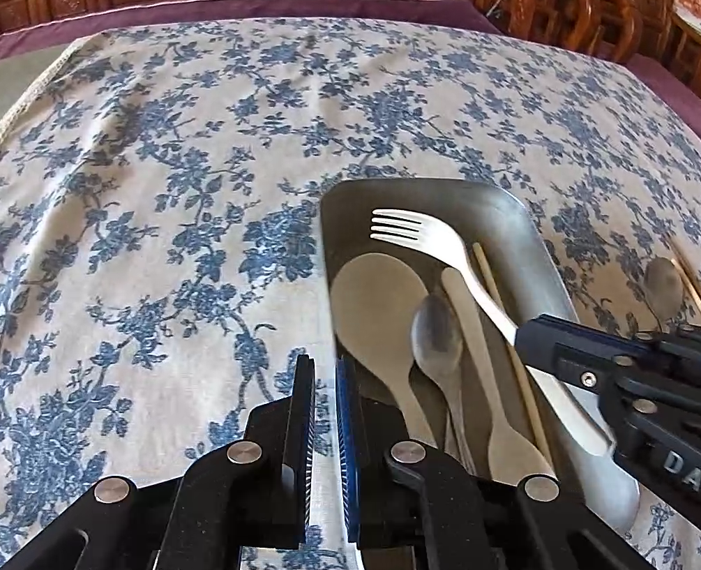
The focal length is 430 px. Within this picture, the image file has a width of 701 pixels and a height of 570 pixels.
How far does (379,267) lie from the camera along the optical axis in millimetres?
226

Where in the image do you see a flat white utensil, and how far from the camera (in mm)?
[480, 346], 217 mm

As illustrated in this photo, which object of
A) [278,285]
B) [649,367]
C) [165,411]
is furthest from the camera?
[278,285]

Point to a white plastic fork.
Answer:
[430, 240]

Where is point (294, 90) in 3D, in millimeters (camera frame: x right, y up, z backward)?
(-54, 193, -393)

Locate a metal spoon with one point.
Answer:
(436,334)

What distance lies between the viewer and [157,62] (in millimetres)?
423

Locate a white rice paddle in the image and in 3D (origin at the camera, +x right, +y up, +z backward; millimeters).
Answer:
[375, 303], at (13, -9, -220)

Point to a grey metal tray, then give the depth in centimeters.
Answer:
(529, 234), 23.1 centimeters

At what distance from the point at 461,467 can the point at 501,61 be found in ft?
1.940

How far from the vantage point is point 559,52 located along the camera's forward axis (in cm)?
60.0

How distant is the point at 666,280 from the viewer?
26.8 centimetres

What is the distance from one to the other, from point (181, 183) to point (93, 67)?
291 millimetres

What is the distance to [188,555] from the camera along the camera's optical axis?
52 mm

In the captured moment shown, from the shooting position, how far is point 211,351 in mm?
217

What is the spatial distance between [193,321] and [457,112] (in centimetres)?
32.6

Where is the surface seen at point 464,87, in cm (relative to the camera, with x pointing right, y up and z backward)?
(13.2, 22.2, -44.0)

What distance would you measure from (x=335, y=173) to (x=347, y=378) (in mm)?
235

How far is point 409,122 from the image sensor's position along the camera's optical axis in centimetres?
37.6

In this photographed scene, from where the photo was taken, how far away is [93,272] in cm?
23.9

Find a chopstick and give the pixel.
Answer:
[525, 383]

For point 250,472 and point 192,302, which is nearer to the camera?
point 250,472

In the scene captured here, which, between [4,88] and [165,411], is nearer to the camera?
[165,411]
